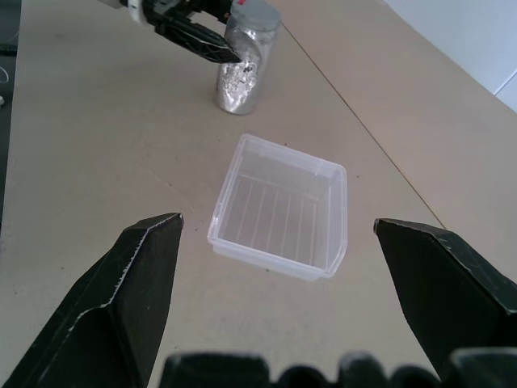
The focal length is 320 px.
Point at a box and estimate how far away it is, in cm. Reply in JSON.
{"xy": [279, 207], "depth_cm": 30.5}
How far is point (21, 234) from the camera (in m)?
0.228
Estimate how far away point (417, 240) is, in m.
0.081
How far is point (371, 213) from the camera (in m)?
0.339
